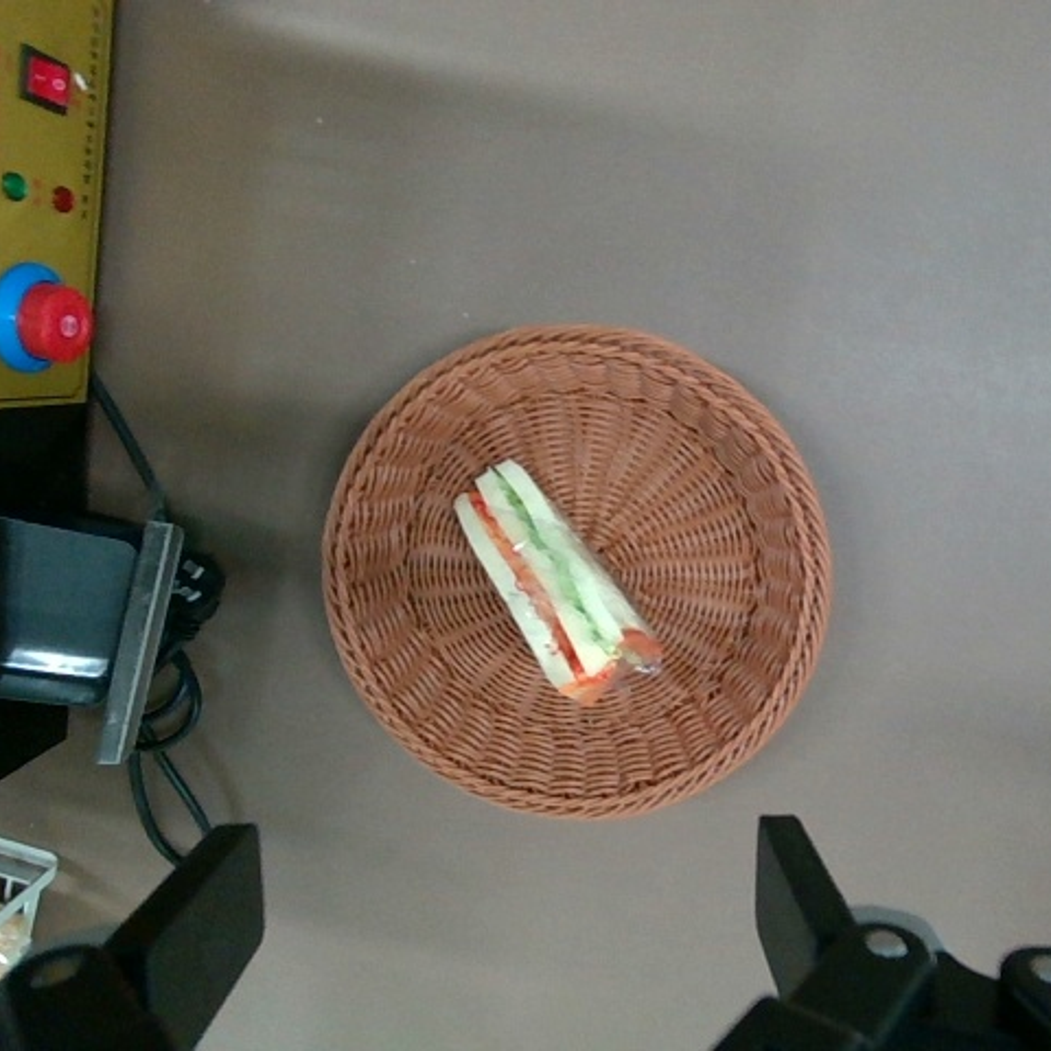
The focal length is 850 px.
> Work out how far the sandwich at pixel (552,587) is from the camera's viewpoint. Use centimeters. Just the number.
44
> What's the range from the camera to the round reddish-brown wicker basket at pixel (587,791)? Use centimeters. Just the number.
53
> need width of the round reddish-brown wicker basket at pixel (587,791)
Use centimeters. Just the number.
29
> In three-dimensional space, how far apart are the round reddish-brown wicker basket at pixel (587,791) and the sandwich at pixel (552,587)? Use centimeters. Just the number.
16
